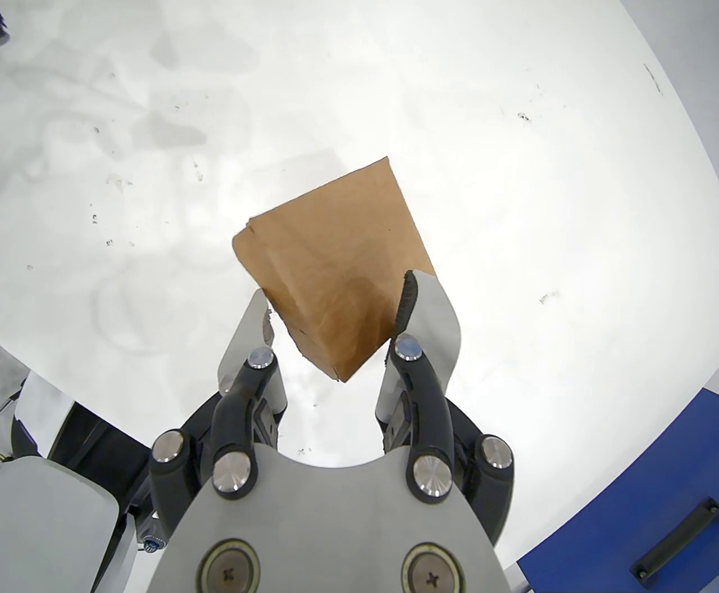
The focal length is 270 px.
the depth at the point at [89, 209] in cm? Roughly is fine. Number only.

20

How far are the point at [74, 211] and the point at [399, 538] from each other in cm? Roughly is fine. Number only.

29

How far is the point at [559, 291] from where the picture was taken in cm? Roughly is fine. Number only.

25

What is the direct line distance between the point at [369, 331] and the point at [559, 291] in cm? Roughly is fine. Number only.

24

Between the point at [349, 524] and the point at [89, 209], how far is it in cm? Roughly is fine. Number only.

27

